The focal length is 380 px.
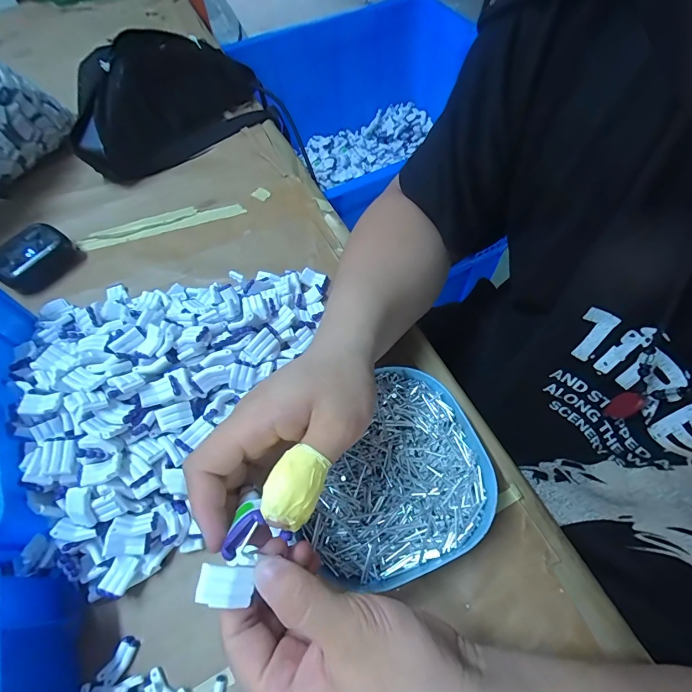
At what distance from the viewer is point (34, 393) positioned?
11.08 inches

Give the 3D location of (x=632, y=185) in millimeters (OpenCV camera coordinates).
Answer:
(142, -79, 187)

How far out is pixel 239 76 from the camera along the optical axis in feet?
1.838

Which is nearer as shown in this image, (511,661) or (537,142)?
(511,661)

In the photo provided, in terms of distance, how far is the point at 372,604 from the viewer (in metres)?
0.165

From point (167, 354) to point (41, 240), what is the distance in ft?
0.824

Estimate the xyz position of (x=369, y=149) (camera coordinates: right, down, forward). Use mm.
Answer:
(60, -499, 992)

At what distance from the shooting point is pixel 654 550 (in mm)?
254

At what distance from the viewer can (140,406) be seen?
281 mm

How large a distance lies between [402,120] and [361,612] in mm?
1111

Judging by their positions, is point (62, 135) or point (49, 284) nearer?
point (49, 284)

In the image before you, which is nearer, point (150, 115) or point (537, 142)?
point (537, 142)

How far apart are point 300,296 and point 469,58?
0.724 ft

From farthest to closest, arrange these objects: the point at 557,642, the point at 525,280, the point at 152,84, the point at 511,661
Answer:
the point at 152,84 > the point at 525,280 > the point at 557,642 > the point at 511,661

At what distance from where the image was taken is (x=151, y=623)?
249 millimetres

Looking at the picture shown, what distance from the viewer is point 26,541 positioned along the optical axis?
0.843 ft

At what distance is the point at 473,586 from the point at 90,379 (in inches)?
12.12

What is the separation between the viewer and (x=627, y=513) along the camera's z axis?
0.885ft

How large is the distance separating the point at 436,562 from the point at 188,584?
171mm

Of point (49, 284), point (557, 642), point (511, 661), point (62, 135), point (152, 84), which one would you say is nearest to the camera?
point (511, 661)

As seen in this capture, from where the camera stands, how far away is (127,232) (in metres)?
0.446

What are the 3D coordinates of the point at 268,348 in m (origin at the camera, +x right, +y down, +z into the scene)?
(-0.063, 0.003, 0.310)

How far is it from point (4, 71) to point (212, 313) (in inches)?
16.89
